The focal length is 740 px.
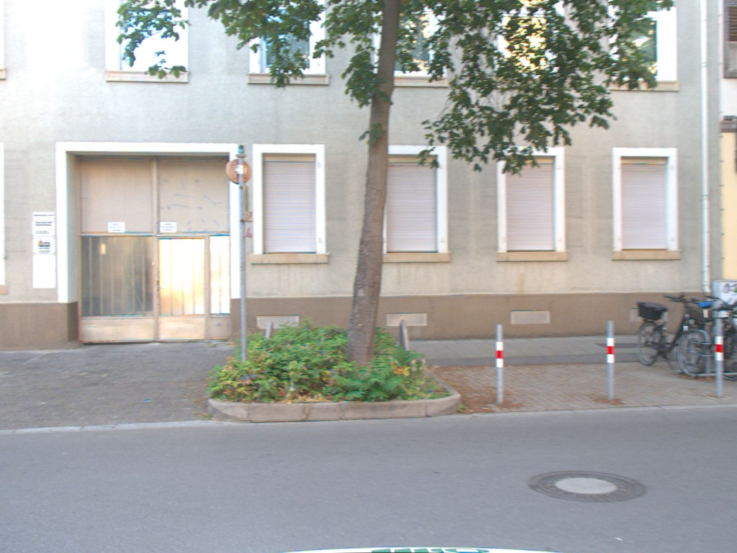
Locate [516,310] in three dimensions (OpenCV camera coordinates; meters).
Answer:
(3.10, 0.69, 15.47)

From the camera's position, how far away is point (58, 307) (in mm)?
14585

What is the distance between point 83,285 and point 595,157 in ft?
35.9

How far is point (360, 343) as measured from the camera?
9.27 m

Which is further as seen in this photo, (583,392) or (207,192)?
(207,192)

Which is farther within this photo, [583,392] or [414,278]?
[414,278]

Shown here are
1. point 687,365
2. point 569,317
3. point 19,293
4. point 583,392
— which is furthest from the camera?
point 569,317

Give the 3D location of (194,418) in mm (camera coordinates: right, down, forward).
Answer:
(-2001, 1555, 8624)

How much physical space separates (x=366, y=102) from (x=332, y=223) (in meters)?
6.31

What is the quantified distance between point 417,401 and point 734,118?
11303 millimetres

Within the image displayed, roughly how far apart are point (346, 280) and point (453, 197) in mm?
2741

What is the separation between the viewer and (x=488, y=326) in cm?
1535

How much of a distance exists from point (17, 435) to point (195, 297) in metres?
7.77

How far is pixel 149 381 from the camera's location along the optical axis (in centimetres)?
1110

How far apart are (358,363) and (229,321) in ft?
23.1

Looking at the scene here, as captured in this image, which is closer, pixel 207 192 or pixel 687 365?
pixel 687 365

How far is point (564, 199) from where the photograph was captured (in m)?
15.6

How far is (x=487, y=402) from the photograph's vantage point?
364 inches

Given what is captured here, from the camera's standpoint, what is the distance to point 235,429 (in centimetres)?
790

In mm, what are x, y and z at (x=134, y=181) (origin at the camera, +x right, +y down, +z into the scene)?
(-4784, -1845, 15370)

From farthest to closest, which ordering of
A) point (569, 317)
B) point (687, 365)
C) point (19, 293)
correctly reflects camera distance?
point (569, 317)
point (19, 293)
point (687, 365)

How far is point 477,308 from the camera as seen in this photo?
15.3 meters

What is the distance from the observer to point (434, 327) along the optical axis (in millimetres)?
15266
